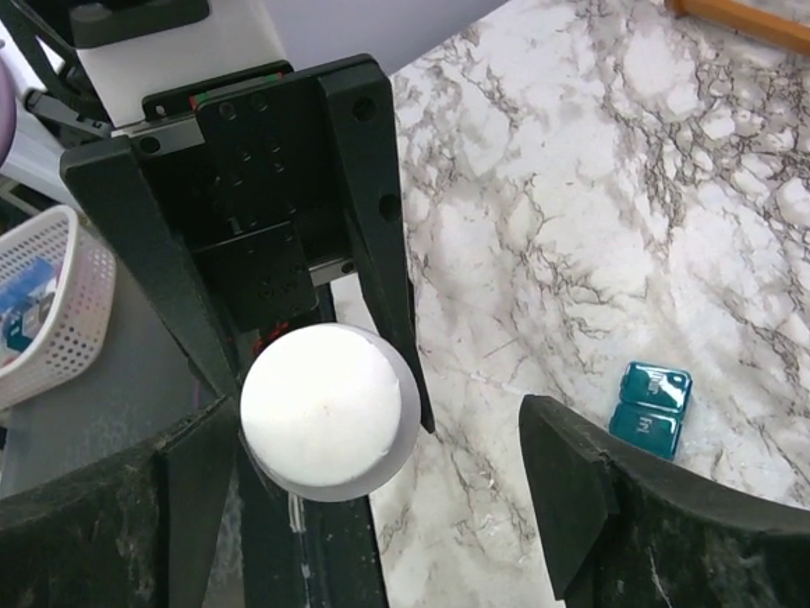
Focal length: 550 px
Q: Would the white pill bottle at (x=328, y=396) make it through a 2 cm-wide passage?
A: no
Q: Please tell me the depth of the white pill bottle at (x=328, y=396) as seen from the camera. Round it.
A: Somewhere near 13 cm.
